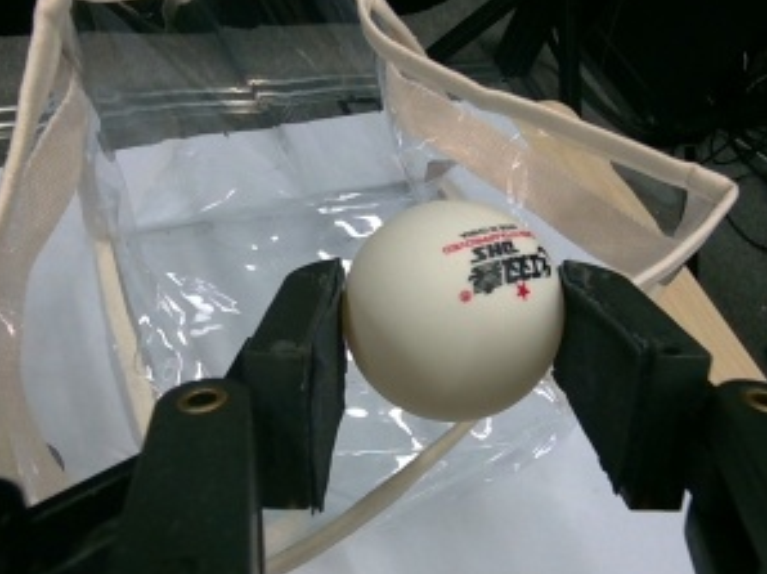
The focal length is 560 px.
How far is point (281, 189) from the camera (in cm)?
39.5
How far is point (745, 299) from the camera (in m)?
1.33
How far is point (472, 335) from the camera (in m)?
0.08
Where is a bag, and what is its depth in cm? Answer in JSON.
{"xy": [163, 230], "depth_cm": 35.8}
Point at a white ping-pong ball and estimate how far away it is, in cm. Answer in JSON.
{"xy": [454, 289], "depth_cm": 8.1}
